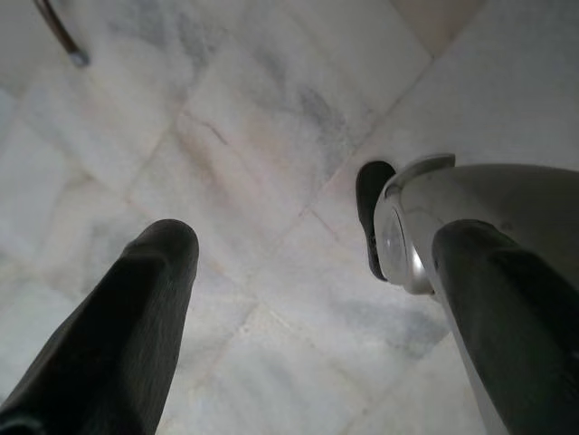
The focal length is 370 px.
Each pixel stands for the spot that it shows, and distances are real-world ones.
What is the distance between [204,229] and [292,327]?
21.4cm

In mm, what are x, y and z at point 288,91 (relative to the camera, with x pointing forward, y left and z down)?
(535, 7, -180)

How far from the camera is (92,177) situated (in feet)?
1.954

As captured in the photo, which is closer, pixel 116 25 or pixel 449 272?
pixel 449 272

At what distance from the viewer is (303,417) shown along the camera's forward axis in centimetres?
62.4

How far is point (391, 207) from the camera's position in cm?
28.2

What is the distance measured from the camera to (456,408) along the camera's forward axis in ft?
1.927

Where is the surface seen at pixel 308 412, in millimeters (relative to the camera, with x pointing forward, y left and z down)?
(621, -27, 332)

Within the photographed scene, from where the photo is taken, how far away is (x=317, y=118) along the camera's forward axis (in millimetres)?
538

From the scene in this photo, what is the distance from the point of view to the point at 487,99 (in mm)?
498

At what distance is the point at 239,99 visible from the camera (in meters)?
0.545

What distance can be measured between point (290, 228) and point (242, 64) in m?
0.253

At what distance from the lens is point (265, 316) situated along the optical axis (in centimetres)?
60.4

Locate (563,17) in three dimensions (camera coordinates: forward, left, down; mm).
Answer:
(468, -343, -252)

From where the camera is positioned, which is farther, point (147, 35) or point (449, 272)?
point (147, 35)

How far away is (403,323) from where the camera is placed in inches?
22.74

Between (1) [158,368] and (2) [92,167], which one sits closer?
(1) [158,368]

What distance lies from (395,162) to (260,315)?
32.2cm

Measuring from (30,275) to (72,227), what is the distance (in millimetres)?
123

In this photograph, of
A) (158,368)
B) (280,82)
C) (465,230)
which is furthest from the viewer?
(280,82)

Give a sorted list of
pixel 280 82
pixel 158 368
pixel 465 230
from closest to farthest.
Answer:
1. pixel 158 368
2. pixel 465 230
3. pixel 280 82

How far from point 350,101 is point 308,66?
0.255ft

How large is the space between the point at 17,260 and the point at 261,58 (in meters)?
0.539
